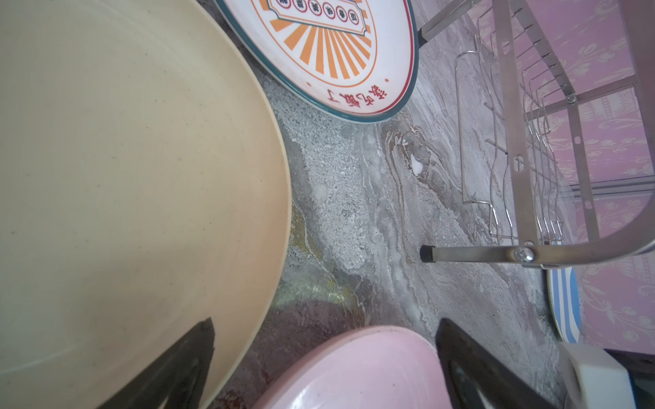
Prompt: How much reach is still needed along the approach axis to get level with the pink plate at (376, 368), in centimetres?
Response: Roughly 2.9cm.

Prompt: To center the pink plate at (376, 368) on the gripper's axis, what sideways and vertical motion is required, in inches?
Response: Go 1.4in right and 3.1in down.

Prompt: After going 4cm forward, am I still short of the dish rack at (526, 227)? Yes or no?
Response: yes

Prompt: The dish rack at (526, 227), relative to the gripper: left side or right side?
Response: Right!

